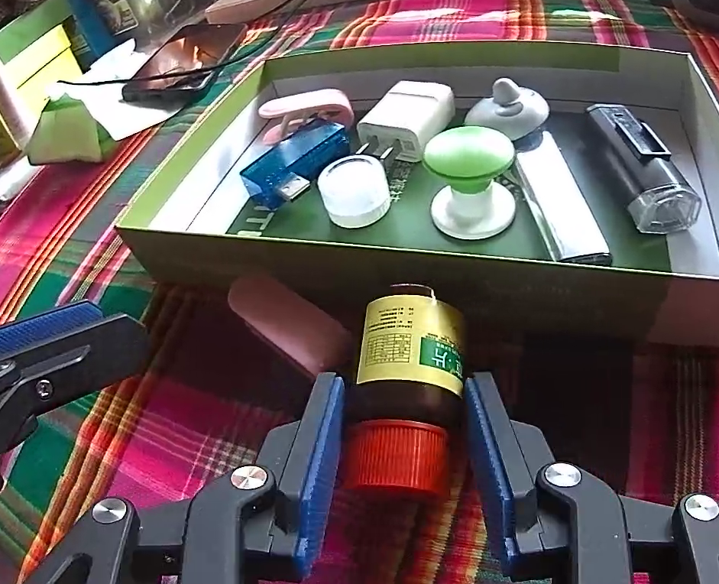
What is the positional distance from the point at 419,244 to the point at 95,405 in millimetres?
152

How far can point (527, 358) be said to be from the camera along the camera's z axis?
0.466 feet

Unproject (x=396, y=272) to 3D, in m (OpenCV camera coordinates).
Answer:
(0.011, -0.006, 0.140)

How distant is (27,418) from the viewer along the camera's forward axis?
0.311ft

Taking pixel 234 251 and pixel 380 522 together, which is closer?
pixel 380 522

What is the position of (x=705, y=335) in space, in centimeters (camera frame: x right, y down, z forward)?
(10.8, 1.5, 11.8)

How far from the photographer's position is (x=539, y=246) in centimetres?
16.5

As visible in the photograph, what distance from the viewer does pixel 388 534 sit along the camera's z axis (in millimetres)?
120

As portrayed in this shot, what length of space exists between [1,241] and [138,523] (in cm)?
34.9

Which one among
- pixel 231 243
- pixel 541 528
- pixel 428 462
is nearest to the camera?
pixel 541 528

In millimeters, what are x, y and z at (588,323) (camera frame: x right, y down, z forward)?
(69, 10, 131)

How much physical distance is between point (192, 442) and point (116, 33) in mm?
663

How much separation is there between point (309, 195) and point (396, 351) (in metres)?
0.118

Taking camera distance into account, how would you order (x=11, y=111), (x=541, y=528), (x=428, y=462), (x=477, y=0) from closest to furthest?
1. (x=541, y=528)
2. (x=428, y=462)
3. (x=477, y=0)
4. (x=11, y=111)

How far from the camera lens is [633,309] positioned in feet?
0.391

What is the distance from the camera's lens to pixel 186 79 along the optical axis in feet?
1.110

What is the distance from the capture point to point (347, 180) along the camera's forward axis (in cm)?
18.8

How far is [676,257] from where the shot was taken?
0.477 ft

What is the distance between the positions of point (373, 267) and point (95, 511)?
0.102 m

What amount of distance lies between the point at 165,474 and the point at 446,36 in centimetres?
32.1

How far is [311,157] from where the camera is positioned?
0.215 m

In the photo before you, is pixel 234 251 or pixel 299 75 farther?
pixel 299 75

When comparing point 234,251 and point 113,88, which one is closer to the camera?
point 234,251
